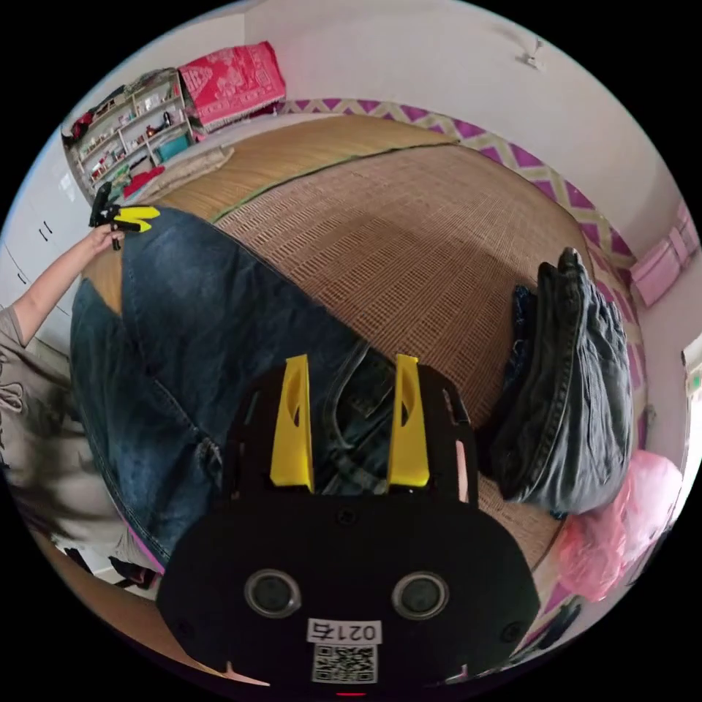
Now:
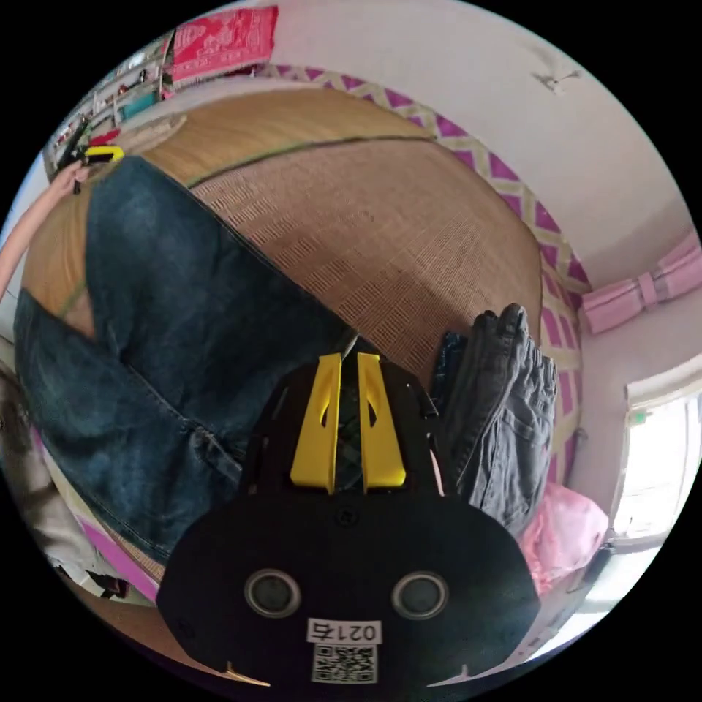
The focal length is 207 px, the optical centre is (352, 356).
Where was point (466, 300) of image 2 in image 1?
[525, 265]
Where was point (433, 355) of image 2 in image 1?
[508, 309]
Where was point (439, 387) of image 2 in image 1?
[521, 331]
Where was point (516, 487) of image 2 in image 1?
[611, 430]
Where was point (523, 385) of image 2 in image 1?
[596, 320]
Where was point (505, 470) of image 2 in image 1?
[600, 405]
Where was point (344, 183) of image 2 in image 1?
[395, 181]
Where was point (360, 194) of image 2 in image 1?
[410, 187]
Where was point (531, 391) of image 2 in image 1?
[605, 328]
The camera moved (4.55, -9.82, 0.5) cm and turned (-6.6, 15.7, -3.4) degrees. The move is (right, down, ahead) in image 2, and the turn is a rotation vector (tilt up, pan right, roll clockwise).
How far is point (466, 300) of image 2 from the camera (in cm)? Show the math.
Match in image 1: (525, 265)
Lens distortion: too large to triangulate
Depth by eye ≈ 39.6 cm
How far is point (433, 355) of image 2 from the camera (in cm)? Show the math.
Match in image 1: (508, 309)
Lens distortion: too large to triangulate
Depth by eye ≈ 33.1 cm
